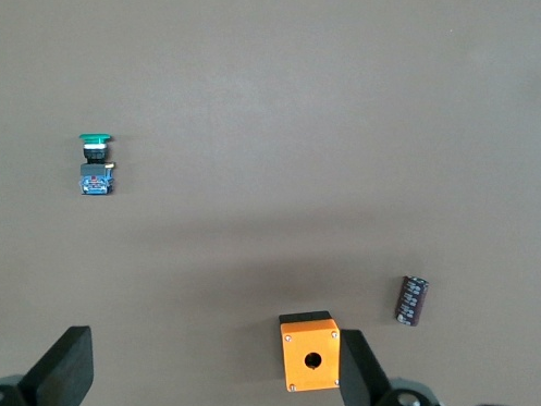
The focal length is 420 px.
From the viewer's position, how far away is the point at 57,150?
1.807ft

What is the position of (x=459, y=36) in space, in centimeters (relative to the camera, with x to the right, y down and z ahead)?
(25.3, -22.3, 56.6)

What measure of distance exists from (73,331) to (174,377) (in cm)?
50.6

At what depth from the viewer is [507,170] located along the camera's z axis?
59.2 centimetres

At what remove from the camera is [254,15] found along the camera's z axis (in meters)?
0.55

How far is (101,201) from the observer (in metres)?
0.56

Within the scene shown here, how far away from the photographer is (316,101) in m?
0.56

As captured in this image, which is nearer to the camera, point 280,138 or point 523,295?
point 280,138

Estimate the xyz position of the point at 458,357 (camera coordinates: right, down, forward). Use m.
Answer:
(0.268, 0.220, 0.621)

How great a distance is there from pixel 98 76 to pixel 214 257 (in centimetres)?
28.9

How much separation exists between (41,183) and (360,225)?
44.0cm

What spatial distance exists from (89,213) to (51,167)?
0.08 m

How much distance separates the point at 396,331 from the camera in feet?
2.00

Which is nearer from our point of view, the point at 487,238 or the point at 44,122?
the point at 44,122

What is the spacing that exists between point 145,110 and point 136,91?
0.089ft

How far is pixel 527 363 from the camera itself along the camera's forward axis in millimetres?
629

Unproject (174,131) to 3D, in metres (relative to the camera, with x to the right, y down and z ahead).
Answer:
(-0.129, -0.097, 0.557)

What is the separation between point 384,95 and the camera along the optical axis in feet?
1.87

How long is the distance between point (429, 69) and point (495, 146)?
14.1 cm

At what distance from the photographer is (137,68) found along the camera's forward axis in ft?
1.78

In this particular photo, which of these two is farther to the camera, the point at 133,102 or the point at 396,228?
the point at 396,228
